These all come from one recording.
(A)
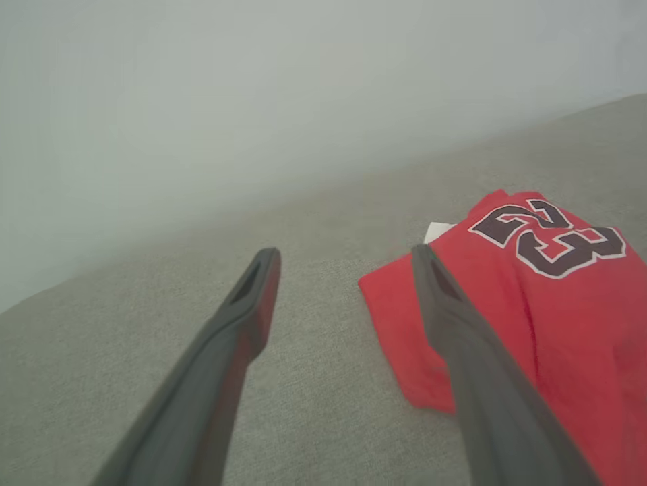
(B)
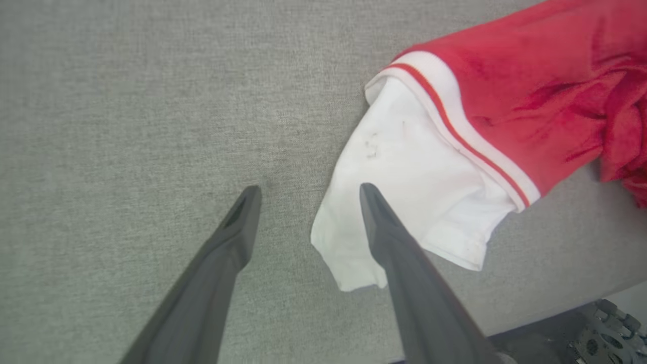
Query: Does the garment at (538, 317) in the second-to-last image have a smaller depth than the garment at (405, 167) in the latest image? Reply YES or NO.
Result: NO
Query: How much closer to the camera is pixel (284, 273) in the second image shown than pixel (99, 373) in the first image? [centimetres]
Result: 17.2
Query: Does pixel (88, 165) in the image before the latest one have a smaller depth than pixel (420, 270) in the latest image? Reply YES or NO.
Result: NO
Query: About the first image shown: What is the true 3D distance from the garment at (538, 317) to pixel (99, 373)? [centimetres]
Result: 35.3
